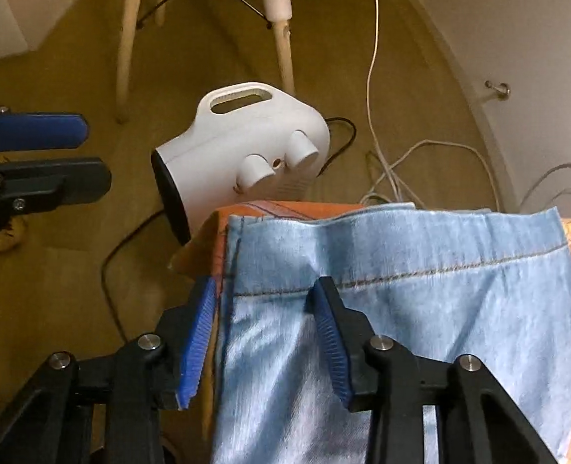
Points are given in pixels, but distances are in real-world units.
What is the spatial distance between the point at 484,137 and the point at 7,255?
1081mm

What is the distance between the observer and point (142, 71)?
562 mm

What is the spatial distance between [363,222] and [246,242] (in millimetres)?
47

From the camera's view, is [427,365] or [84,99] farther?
[84,99]

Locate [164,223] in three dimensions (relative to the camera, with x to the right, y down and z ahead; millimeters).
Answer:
(-192, -11, 463)

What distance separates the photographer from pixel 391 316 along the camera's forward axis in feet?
0.35

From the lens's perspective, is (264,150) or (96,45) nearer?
(264,150)

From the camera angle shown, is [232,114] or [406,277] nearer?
[406,277]

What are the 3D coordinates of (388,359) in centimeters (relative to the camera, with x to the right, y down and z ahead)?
(2.7, 3.4, 7.3)

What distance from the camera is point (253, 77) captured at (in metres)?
0.59

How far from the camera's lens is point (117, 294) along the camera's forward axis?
416 mm

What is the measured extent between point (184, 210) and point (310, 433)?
24.3 centimetres

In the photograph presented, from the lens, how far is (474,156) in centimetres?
61.3

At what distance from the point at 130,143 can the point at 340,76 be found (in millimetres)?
478

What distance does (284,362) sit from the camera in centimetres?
10.0

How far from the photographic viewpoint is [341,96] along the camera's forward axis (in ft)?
2.00

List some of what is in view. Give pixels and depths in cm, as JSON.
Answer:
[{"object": "white fan heater", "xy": [245, 151], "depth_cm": 29.2}]

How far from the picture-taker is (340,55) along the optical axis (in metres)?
0.66
